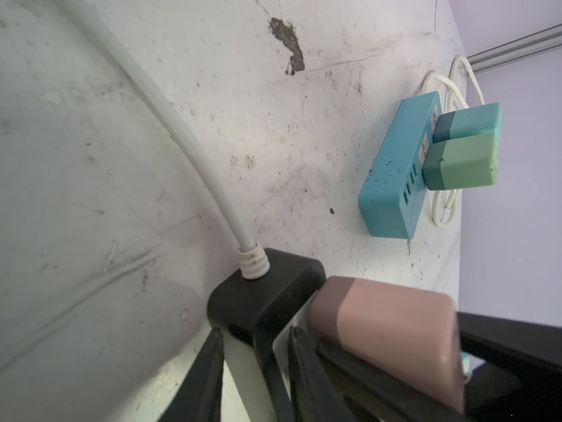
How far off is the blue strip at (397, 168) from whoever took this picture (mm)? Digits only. 209
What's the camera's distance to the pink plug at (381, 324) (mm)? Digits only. 82
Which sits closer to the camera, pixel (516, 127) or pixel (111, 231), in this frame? pixel (111, 231)
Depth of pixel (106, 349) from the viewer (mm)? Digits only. 76
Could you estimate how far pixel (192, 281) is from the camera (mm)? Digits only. 99
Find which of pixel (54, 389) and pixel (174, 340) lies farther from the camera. pixel (174, 340)
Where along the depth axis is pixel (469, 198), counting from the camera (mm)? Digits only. 613
